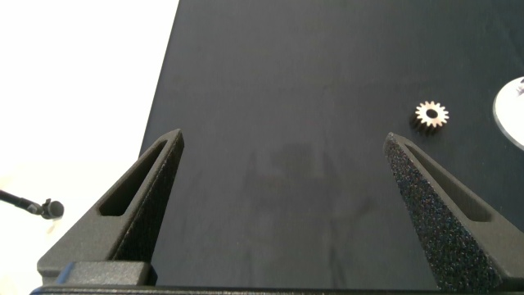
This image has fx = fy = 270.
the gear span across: 3.9 centimeters.
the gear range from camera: 37.7 centimeters.
